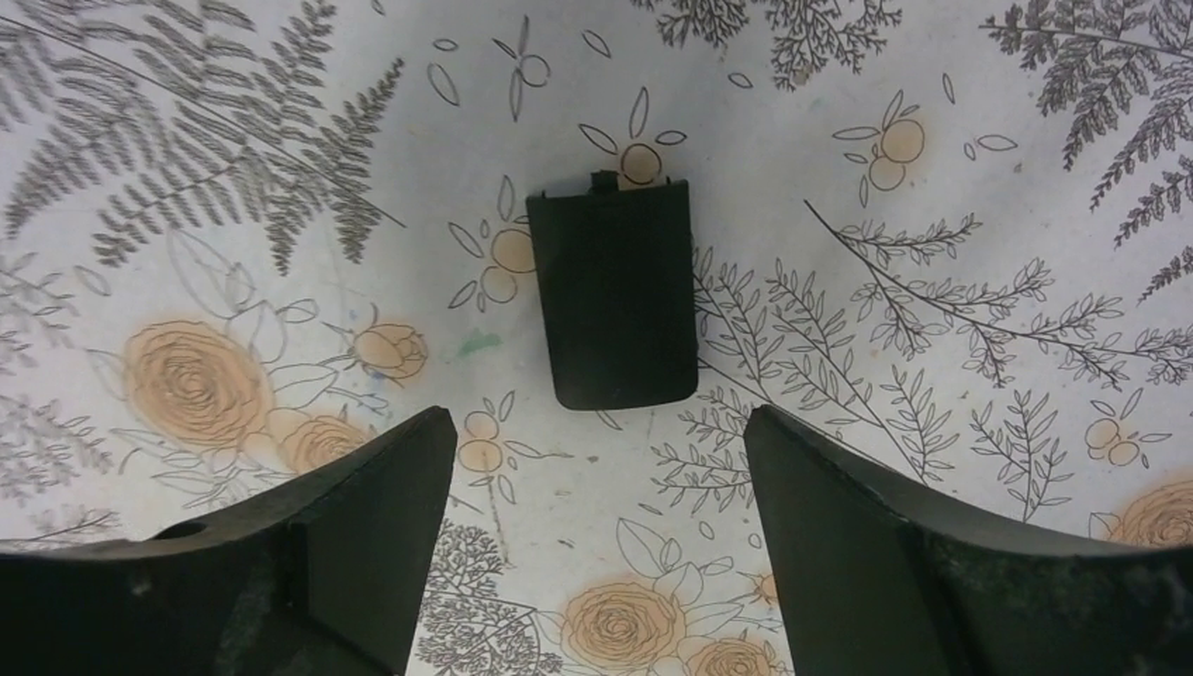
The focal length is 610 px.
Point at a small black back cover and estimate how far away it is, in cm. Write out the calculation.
Pixel: (611, 238)
Edges: (605, 171), (624, 407)
Span in pixels = sqrt((624 - 605)^2 + (407 - 171)^2) = 237 px
True span: about 6.0 cm
Depth = focal length * true span / span in pixels = 610 * 6.0 / 237 = 15.4 cm
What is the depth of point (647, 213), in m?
0.14
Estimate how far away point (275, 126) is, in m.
0.14
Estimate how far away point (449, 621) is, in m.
0.20
